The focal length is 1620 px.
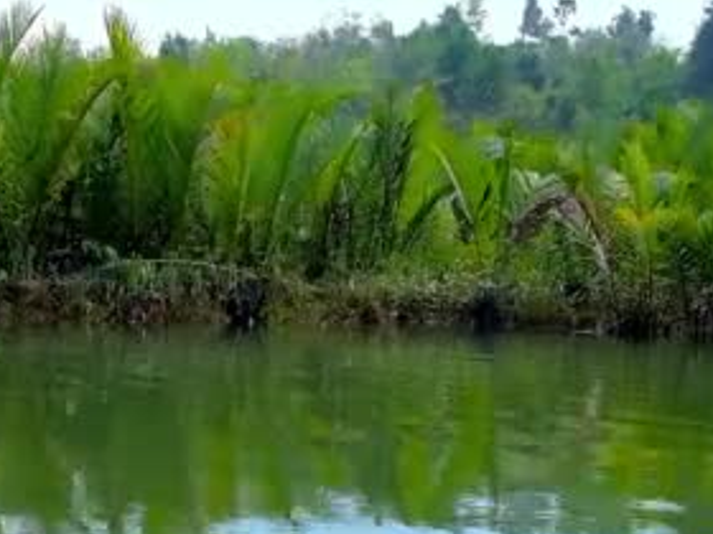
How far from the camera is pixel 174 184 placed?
40.5ft

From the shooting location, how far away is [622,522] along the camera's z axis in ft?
17.9

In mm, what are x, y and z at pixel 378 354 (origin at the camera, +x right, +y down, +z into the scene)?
(146, 600, 11056)

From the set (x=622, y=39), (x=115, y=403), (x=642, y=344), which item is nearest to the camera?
(x=115, y=403)

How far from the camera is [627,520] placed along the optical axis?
5.49 metres

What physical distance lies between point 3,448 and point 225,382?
2712mm

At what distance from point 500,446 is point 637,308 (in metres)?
7.26

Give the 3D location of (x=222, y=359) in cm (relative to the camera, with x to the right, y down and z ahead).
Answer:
(-84, 58, 1009)

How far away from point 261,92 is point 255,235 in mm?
1163

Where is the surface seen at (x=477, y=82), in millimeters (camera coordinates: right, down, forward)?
(2973, -4556, 40167)

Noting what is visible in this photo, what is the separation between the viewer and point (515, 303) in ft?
45.3

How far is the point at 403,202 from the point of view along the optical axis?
45.3ft

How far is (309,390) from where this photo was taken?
8681 millimetres

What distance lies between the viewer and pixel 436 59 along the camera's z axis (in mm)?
42019

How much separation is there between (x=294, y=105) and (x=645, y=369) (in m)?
3.34

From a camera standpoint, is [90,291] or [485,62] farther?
[485,62]

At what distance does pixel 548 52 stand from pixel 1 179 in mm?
40282

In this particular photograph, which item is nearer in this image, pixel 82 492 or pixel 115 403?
pixel 82 492

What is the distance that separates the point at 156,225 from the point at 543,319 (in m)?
3.56

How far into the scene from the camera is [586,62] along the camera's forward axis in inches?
1779

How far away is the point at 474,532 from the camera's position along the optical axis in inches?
204

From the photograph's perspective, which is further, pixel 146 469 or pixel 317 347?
pixel 317 347

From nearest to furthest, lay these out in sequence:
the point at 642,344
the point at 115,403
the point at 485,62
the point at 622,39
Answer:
the point at 115,403 → the point at 642,344 → the point at 485,62 → the point at 622,39
